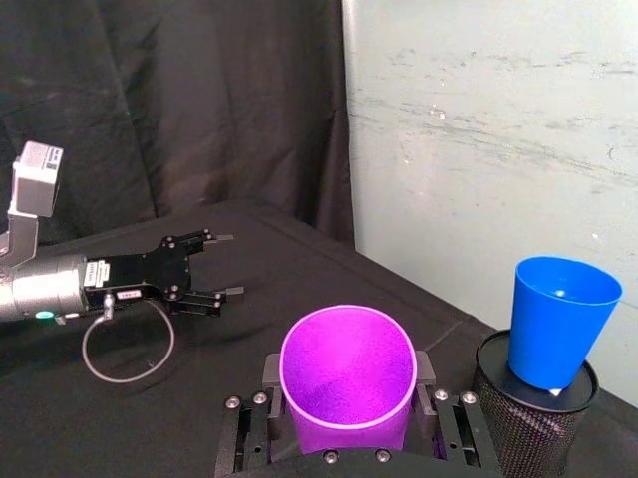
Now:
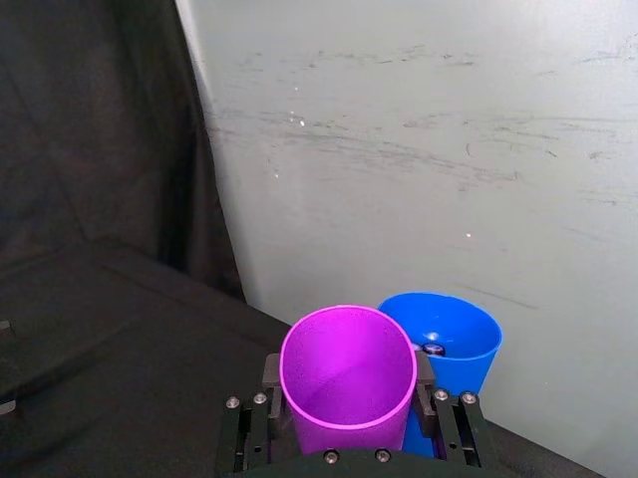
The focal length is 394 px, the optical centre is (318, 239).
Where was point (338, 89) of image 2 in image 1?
[484, 87]
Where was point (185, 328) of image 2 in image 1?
[330, 273]
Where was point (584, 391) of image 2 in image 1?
out of view
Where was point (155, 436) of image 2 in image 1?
hidden
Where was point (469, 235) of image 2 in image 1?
[595, 236]
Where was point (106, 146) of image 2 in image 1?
[268, 120]
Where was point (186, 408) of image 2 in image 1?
hidden
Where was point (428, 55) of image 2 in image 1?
[584, 62]
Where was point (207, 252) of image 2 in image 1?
[330, 223]
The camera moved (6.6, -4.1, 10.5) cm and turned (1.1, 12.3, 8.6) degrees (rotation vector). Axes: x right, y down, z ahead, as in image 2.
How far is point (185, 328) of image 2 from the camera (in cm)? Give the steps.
Same point in image 1: (330, 273)
Lens distortion: small
Corrected for the turn = (330, 273) rotated by (-1.1, -12.3, -8.6) degrees = (251, 285)
Parallax in x = 251 − 185 = 66 px
Pixels from centre = 251 − 318 = -67 px
Depth = (focal length × move right − pixels from centre × move ahead) ÷ parallax = (394 × 6.6 − (-67) × 10.5) ÷ 66 = (2600.4 − (-703.5)) ÷ 66 = 3303.9 ÷ 66 = 50.1 cm
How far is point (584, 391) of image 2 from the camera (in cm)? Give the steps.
Same point in image 1: out of view, so can't triangulate
Depth by eye ≈ 56.4 cm
